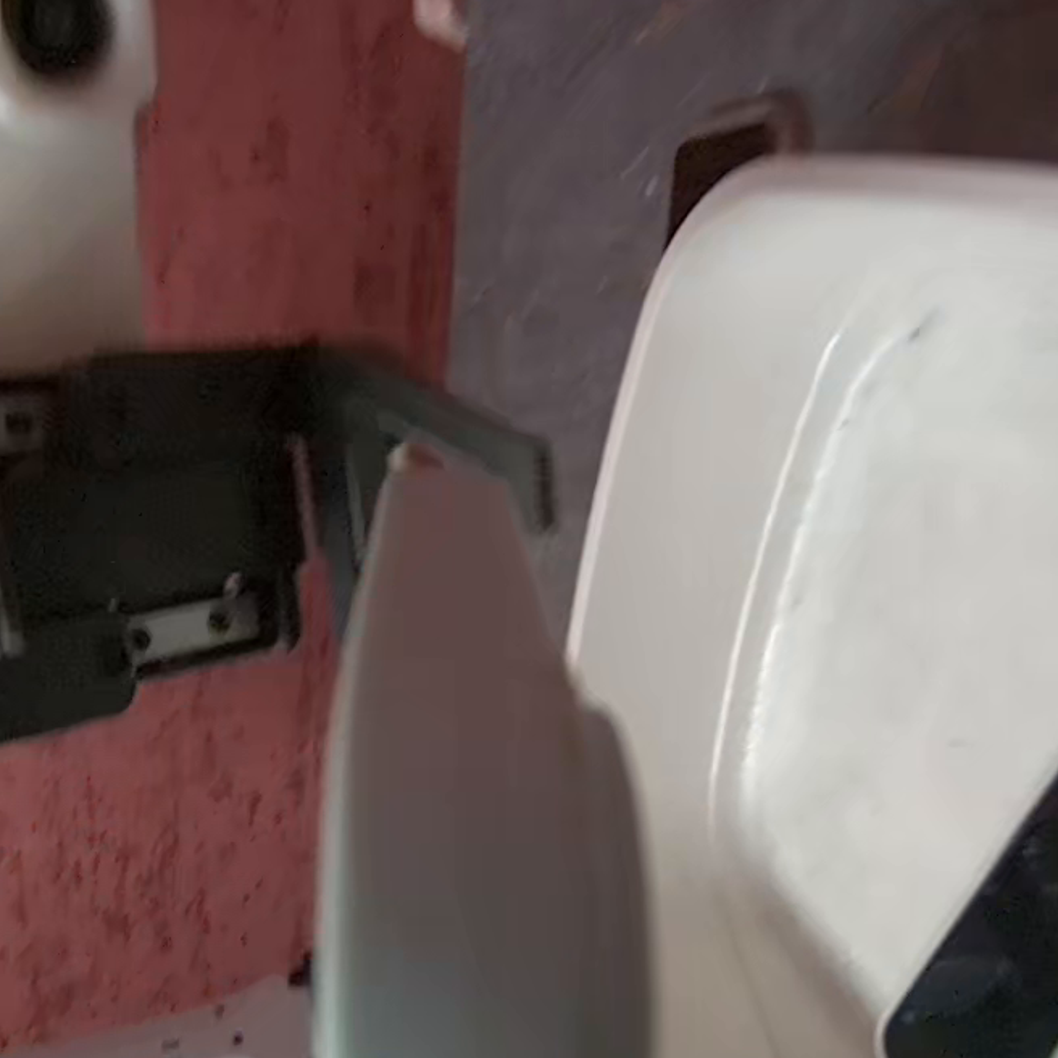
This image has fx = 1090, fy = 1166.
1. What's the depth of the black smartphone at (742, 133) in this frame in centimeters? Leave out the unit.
41.2
